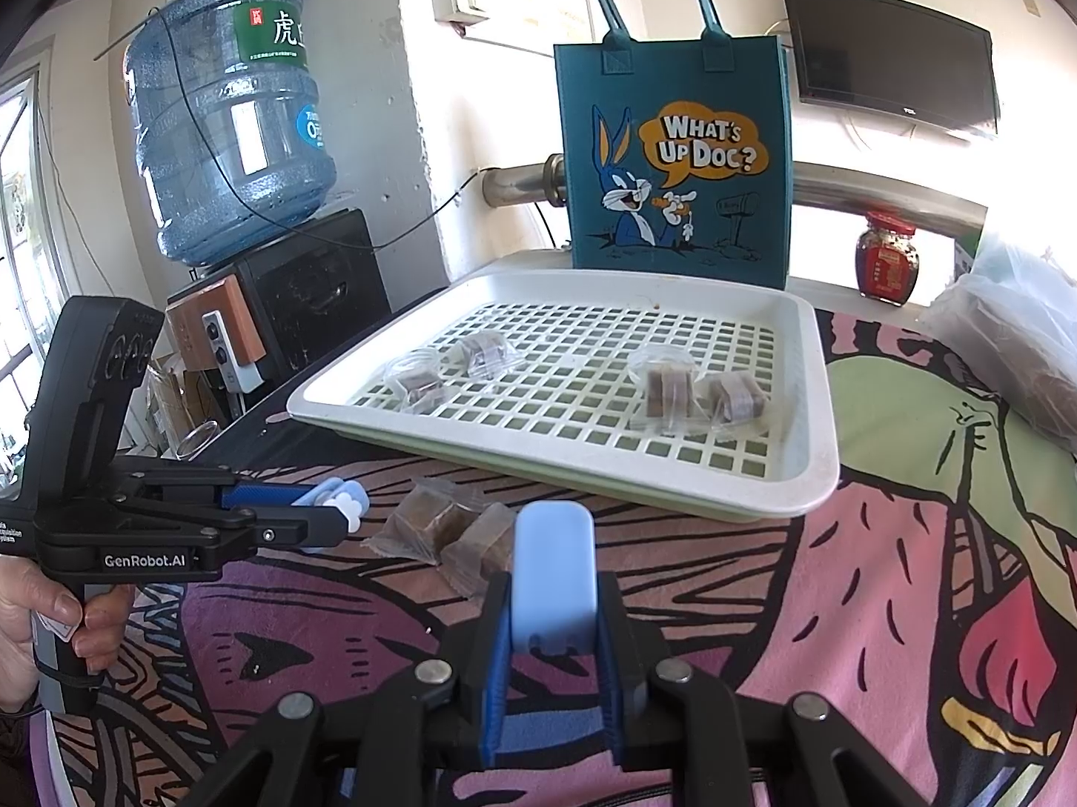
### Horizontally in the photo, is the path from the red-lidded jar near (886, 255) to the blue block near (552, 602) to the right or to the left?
Left

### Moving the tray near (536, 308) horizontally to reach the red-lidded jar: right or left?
Right

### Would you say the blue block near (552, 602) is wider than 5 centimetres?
No

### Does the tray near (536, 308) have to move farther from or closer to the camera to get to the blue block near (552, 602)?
Closer

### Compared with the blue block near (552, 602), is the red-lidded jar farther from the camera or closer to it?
Farther

